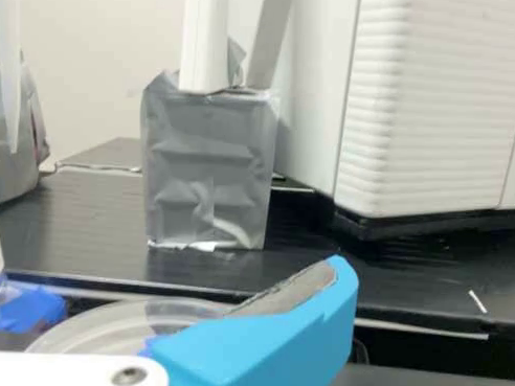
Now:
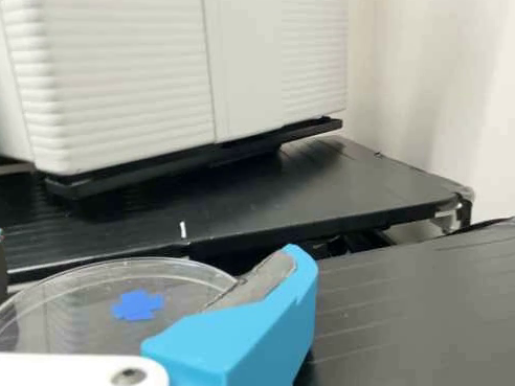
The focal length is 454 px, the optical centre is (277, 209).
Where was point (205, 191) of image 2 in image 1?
[475, 257]
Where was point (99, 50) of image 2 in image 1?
[434, 106]
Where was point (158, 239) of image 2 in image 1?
[449, 304]
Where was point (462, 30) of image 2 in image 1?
out of view
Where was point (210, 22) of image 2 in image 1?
out of view
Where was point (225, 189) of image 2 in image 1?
[498, 260]
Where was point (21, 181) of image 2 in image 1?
[279, 199]
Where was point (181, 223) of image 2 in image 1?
[470, 292]
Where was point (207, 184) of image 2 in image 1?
[473, 248]
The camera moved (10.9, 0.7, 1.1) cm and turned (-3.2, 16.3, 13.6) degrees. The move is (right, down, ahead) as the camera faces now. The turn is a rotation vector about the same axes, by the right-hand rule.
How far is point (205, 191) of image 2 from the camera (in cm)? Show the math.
In image 1: (475, 257)
Lens distortion: small
Corrected for the turn = (475, 257) rotated by (3.2, -16.3, -13.6) degrees = (338, 199)
Disparity in x = 338 − 205 = 133 px
Pixels from centre = 338 − 277 = 61 px
Depth = (focal length × move right − pixels from centre × move ahead) ÷ disparity = (454 × 10.9 − 61 × 1.1) ÷ 133 = (4948.6 − 67.1) ÷ 133 = 4881.5 ÷ 133 = 36.7 cm
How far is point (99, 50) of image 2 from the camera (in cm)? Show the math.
In image 1: (434, 106)
Lens distortion: small
Corrected for the turn = (434, 106) rotated by (3.2, -16.3, -13.6) degrees = (271, 66)
Disparity in x = 271 − 99 = 172 px
Pixels from centre = 271 − 277 = -6 px
Depth = (focal length × move right − pixels from centre × move ahead) ÷ disparity = (454 × 10.9 − (-6) × 1.1) ÷ 172 = (4948.6 − (-6.6)) ÷ 172 = 4955.2 ÷ 172 = 28.8 cm
